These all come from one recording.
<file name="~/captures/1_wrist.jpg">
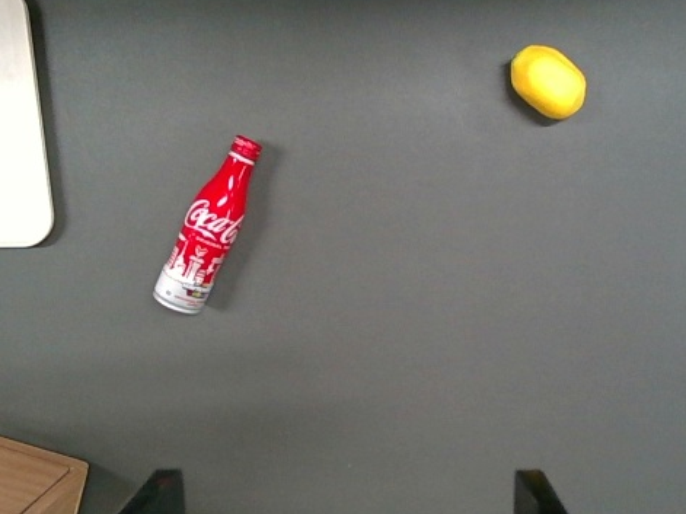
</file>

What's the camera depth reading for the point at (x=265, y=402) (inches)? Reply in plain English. I'd say 24.9 inches.
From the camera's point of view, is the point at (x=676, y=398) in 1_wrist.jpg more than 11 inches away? yes
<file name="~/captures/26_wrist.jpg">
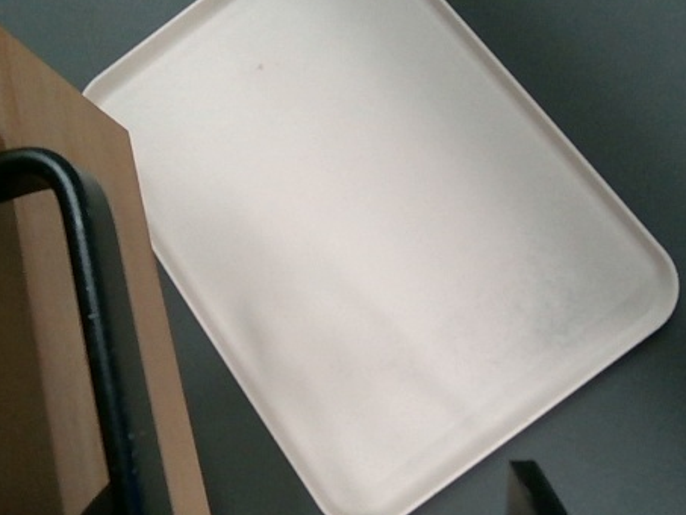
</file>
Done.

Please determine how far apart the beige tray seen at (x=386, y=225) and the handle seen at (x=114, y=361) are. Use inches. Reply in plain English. I get 11.4 inches.
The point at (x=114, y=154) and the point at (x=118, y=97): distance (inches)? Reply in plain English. Straight line: 9.1 inches.
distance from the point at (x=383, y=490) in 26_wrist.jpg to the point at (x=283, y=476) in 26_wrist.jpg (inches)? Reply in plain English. About 2.6 inches.
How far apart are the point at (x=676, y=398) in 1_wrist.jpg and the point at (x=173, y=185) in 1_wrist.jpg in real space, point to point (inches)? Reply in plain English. I'd say 23.6 inches.
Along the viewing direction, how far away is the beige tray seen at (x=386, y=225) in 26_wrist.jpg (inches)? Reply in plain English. Looks like 15.7 inches.
